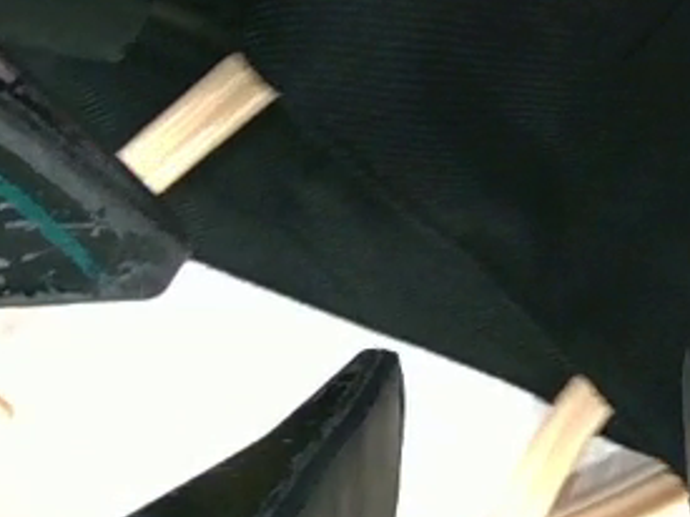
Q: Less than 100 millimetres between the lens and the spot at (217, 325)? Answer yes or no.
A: No.
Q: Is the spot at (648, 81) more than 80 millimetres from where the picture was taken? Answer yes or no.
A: Yes.
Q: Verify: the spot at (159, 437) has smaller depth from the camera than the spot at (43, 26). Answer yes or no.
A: No.
